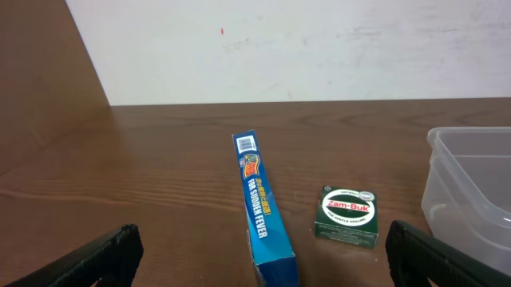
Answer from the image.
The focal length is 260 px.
Q1. Viewed in portrait after a clockwise quarter-turn, does the green Zam-Buk box at pixel column 346, row 215 lie toward the bottom or top?
Options: bottom | top
A1. bottom

Q2. Would the green Zam-Buk box at pixel column 346, row 215 survive a crop that discards the left half of the image?
Options: no | yes
A2. yes

